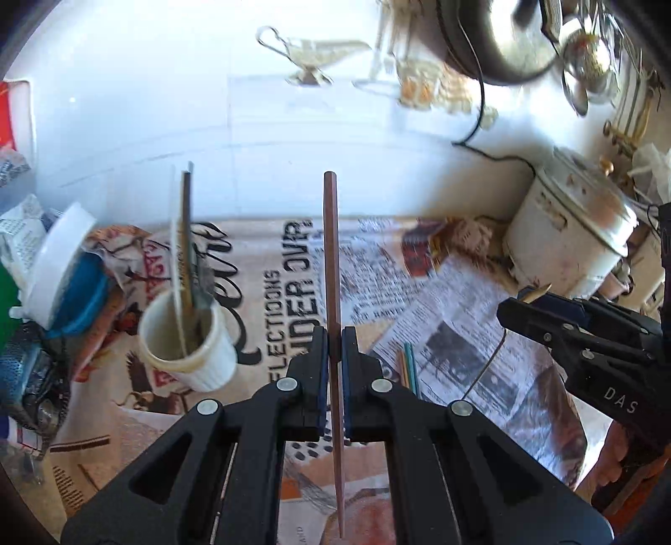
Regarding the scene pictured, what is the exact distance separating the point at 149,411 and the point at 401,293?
1.265ft

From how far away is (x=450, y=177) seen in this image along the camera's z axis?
39.5 cm

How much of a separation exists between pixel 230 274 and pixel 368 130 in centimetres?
28.8

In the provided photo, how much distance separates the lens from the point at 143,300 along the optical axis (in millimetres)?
309

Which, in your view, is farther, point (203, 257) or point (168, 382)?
point (203, 257)

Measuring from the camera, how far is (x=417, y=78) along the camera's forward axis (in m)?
0.261

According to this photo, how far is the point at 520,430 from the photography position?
0.779ft

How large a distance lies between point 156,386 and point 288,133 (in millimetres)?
362

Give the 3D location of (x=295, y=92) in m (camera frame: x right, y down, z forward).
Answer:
(-0.049, -0.215, 0.257)

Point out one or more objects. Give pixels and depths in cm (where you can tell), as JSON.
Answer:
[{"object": "white cup", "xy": [189, 348]}, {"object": "newspaper", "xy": [457, 319], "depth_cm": 36.0}, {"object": "brown chopstick", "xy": [331, 268], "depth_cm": 13.7}]

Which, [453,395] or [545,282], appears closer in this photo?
[453,395]

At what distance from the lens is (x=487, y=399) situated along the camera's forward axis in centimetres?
27.3

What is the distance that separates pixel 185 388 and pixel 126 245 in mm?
246

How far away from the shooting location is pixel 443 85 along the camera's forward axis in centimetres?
27.0

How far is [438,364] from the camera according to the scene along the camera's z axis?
0.305 metres

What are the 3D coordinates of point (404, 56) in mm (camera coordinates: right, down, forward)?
(86, -271, 235)

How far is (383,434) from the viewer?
2.59 inches

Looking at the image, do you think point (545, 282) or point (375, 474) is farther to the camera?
point (545, 282)
